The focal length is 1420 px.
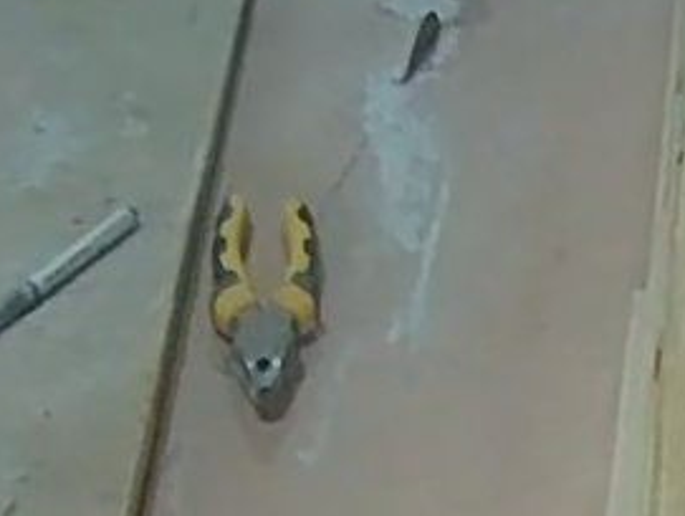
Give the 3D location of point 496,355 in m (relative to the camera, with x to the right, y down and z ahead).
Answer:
(0.080, 0.051, 0.737)

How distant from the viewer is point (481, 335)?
752 mm

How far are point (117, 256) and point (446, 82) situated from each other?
37.7cm

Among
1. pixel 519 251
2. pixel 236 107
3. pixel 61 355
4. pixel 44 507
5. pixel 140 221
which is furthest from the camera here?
pixel 236 107

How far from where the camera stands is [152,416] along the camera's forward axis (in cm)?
63.1

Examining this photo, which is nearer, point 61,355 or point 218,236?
point 61,355

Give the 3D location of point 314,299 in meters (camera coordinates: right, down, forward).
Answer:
(-0.014, 0.022, 0.734)

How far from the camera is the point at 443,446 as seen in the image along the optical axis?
0.669 metres

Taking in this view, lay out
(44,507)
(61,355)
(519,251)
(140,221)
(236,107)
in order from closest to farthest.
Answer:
(44,507) < (61,355) < (140,221) < (519,251) < (236,107)

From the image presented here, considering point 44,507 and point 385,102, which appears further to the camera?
point 385,102

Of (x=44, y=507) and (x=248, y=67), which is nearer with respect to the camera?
(x=44, y=507)

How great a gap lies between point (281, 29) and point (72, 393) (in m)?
0.492

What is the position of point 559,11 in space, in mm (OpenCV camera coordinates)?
(183, -207, 1193)

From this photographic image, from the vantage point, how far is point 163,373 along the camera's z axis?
65.2 cm

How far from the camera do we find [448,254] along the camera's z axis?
0.816 m

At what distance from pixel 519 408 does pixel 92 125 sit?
1.026 feet

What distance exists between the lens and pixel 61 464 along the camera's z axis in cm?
59.3

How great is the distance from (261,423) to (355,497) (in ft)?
0.200

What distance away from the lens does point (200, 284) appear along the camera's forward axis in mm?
734

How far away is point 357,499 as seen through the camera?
0.630 metres

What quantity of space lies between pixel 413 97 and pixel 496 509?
0.430 meters

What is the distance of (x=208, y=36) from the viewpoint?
3.307 ft

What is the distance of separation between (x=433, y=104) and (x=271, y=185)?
15.5cm
